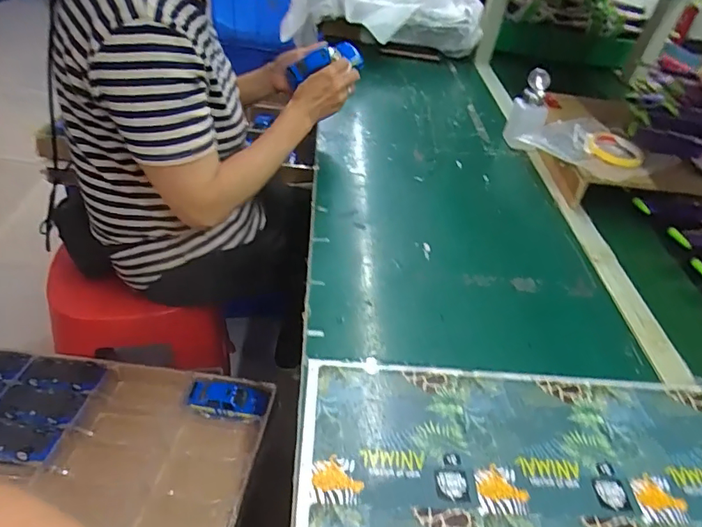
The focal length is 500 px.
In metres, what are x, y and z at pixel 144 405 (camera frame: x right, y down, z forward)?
(-0.361, 0.248, 0.871)

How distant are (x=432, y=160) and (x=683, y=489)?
599 mm

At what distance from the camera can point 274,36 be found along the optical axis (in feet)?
7.258

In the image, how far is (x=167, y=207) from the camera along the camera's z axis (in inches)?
29.33

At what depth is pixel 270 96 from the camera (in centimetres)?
90.8

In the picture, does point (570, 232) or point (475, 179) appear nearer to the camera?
point (570, 232)

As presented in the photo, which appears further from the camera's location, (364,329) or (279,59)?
(279,59)

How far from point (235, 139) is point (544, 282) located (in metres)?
0.491

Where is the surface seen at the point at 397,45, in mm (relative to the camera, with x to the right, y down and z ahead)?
(116, -542, 1244)

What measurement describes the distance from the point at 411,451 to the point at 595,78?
1565mm

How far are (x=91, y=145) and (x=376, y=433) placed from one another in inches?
21.90

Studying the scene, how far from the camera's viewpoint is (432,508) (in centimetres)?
42.1

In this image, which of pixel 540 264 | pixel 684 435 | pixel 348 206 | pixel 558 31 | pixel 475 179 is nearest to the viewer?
pixel 684 435

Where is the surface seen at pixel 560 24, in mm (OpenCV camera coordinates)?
(574, -653, 1366)

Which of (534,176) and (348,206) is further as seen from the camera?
(534,176)

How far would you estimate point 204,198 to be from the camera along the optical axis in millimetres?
715

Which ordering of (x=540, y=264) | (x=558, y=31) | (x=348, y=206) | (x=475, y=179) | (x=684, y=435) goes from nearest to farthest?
(x=684, y=435)
(x=540, y=264)
(x=348, y=206)
(x=475, y=179)
(x=558, y=31)

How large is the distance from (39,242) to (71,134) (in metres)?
1.736

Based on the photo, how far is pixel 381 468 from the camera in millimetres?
442

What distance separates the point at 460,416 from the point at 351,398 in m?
0.109

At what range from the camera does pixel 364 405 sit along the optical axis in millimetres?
488

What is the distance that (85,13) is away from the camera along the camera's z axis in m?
0.618

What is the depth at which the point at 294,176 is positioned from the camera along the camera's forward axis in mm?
1116
